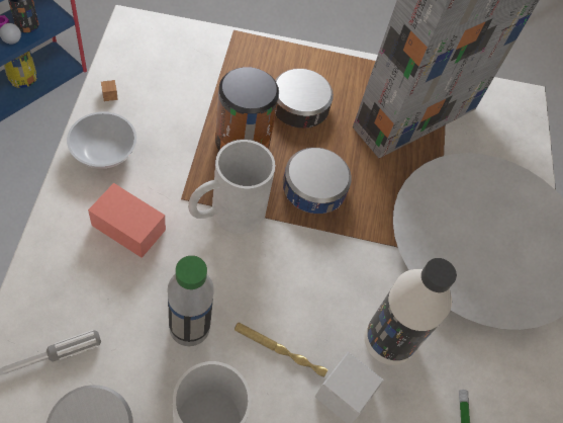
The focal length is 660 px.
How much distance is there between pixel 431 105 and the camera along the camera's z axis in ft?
2.83

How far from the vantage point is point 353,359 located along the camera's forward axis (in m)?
0.70

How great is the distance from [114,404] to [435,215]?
46.0 centimetres

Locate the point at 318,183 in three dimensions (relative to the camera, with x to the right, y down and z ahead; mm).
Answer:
(47, -35, 826)

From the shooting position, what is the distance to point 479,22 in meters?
0.75

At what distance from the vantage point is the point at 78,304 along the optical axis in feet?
2.44

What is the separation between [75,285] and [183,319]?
0.16 metres

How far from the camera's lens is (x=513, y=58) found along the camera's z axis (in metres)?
2.41

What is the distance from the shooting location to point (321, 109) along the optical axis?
0.89 meters

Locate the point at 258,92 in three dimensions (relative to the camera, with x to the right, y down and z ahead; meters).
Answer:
(-0.028, -0.143, 0.793)

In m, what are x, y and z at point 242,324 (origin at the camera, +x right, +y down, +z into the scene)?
(-0.045, 0.128, 0.747)

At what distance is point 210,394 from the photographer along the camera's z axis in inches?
27.82

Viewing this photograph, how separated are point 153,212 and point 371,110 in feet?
1.03

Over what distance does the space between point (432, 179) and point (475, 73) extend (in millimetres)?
149

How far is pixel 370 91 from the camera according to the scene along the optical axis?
85.2 cm

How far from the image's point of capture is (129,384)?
705 mm
